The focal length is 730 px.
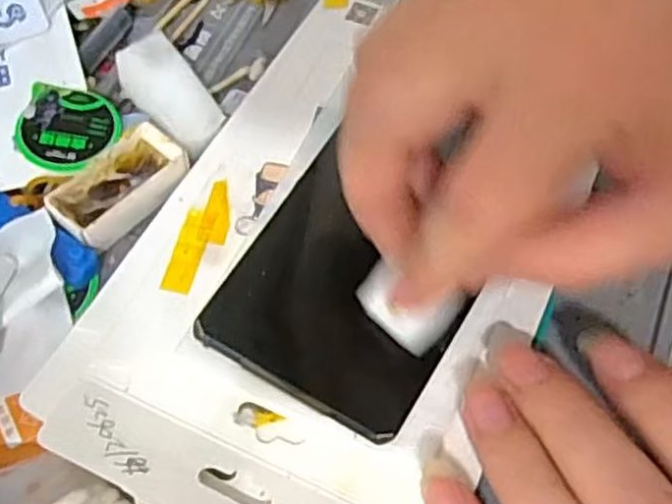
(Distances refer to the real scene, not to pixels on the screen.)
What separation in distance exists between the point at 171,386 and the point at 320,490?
5.5cm

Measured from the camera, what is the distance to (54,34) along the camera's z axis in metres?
0.287

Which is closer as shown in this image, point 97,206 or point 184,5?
point 97,206

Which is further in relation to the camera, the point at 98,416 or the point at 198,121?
the point at 198,121

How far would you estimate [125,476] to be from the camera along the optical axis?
0.631ft

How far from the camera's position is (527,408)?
0.194 metres

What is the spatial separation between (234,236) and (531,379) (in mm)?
105

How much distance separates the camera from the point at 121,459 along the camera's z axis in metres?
0.197

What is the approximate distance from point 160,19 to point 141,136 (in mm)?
73

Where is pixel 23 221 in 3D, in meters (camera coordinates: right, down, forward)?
(-0.108, -0.011, 0.242)

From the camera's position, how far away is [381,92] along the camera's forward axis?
18.1 centimetres

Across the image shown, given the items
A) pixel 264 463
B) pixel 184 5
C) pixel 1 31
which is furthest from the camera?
pixel 184 5

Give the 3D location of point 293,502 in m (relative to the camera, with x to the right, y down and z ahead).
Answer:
(-0.012, 0.070, 0.198)

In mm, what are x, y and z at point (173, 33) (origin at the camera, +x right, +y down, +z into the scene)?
(-68, -90, 304)

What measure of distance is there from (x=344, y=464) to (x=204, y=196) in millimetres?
104

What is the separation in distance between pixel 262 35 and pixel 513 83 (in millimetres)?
167

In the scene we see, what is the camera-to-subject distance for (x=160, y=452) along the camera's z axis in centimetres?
20.2

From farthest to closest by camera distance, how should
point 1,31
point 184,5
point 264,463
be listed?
point 184,5 → point 1,31 → point 264,463

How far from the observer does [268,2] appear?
1.043 feet

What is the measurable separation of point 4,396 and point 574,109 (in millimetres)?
177

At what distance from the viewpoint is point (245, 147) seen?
0.263 m

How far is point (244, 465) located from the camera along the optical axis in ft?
0.669
